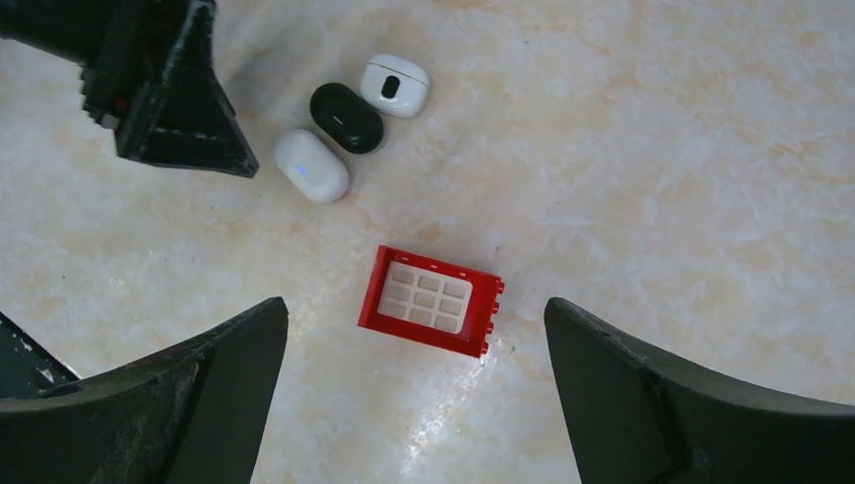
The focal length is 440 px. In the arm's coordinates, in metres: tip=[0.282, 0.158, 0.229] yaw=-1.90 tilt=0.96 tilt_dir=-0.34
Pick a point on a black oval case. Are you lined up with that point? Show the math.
Black oval case: pixel (346, 116)
Going straight down, the gripper lands at: (415, 293)
Offset right in the picture ≈ -0.055 m
Offset up in the picture ≈ 0.141 m
Picture right, in the arm's axes = (cos(yaw), sin(yaw)) = (cos(-1.90), sin(-1.90)) = (-0.323, -0.946)
Picture up, in the arm's axes = (-sin(yaw), cos(yaw)) = (0.946, -0.323)
Move = offset right · picture right + offset up · picture up = -0.055 · (-0.323, -0.946) + 0.141 · (0.946, -0.323) = (0.151, 0.006) m
New position = tip + move = (0.282, 0.158) + (0.151, 0.006) = (0.433, 0.164) m
Distance to move = √(0.151² + 0.006²) = 0.151 m
Lined up (within 0.02 m)? 0.151 ≥ 0.02, so no
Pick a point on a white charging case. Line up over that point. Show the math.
White charging case: pixel (396, 83)
Going straight down, the gripper lands at: (415, 293)
Offset right in the picture ≈ -0.016 m
Offset up in the picture ≈ 0.168 m
Picture right, in the arm's axes = (cos(yaw), sin(yaw)) = (cos(-1.90), sin(-1.90)) = (-0.323, -0.946)
Picture up, in the arm's axes = (-sin(yaw), cos(yaw)) = (0.946, -0.323)
Move = offset right · picture right + offset up · picture up = -0.016 · (-0.323, -0.946) + 0.168 · (0.946, -0.323) = (0.164, -0.039) m
New position = tip + move = (0.282, 0.158) + (0.164, -0.039) = (0.446, 0.119) m
Distance to move = √(0.164² + (-0.039)²) = 0.169 m
Already lined up (within 0.02 m)? 0.169 ≥ 0.02, so no
